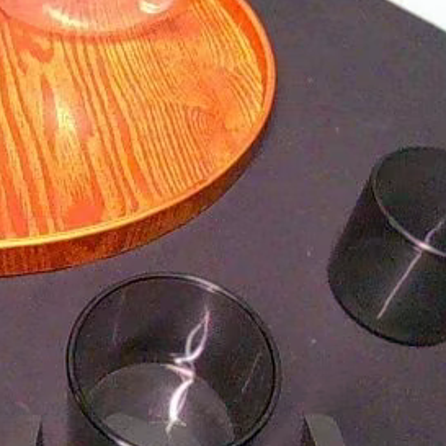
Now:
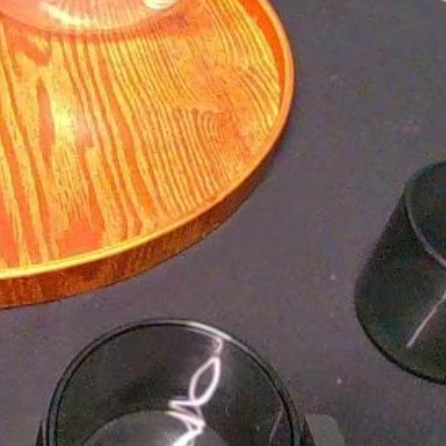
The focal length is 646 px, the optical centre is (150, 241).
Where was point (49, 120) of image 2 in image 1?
[53, 111]
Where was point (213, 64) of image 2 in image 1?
[202, 65]
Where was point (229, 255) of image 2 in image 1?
[217, 233]
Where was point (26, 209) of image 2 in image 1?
[34, 190]
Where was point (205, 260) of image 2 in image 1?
[195, 237]
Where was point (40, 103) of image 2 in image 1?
[44, 96]
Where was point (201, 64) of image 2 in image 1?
[191, 65]
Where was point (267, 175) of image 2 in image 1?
[250, 164]
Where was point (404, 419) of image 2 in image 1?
[370, 373]
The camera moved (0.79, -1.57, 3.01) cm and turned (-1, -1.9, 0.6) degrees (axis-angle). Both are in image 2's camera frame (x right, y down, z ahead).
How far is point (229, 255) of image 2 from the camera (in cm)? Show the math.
In image 1: (217, 233)
Lens distortion: small
Corrected for the turn = (217, 233) rotated by (1, 1.9, -0.6) degrees = (239, 221)
Shift in y = 221 − 255 = -34 px
Pixels from centre = 221 − 241 = -20 px
Depth = (focal length × move down − pixels from centre × move ahead) ÷ shift = (646 × (-1.57) − (-20) × 3.01) ÷ (-34) = (-1014.22 − (-60.2)) ÷ (-34) = -954.02 ÷ (-34) = 28.1 cm
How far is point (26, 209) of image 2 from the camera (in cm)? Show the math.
In image 1: (34, 190)
Lens distortion: small
Corrected for the turn = (34, 190) rotated by (1, 1.9, -0.6) degrees = (55, 180)
Shift in x = 55 − 26 = 29 px
Pixels from centre = 55 − 150 = -95 px
Depth = (focal length × move right − pixels from centre × move ahead) ÷ shift = (646 × 0.79 − (-95) × 3.01) ÷ 29 = (510.34 − (-285.95)) ÷ 29 = 796.29 ÷ 29 = 27.5 cm
